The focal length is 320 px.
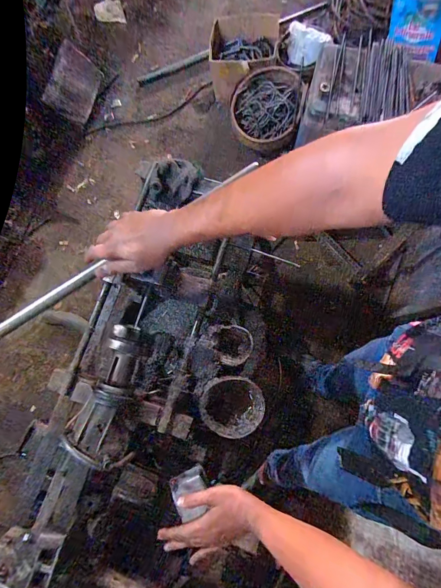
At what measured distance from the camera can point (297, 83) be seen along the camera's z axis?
1.357 meters

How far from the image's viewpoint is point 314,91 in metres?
1.155

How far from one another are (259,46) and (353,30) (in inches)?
24.77

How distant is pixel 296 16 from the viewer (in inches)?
66.29

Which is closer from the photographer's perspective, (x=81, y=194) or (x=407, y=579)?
(x=407, y=579)

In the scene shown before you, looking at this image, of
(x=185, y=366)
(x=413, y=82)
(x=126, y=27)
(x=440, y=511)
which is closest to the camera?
(x=440, y=511)

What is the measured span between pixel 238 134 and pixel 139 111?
64.6cm

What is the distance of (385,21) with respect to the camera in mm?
1585

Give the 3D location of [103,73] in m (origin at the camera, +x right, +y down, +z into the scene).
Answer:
(-0.588, -1.109, 1.585)

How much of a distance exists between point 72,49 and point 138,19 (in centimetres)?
56.9

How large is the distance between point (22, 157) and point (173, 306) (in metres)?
1.368

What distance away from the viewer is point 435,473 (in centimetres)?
28.6

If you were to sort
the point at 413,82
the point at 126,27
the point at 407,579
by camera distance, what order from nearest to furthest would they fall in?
the point at 407,579, the point at 413,82, the point at 126,27

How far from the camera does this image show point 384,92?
112.2 centimetres

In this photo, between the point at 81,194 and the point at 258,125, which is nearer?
the point at 258,125

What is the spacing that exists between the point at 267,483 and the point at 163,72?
1.903 m

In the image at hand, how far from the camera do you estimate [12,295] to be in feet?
4.444

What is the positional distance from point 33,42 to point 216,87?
0.839 metres

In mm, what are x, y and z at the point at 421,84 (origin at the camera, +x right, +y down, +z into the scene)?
(700, -730, 1098)

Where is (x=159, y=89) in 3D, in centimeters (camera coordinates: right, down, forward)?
(-32.3, -107.7, 166.0)

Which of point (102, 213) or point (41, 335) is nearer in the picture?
point (41, 335)

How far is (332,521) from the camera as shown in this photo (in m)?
1.008

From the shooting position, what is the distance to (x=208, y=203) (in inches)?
13.85
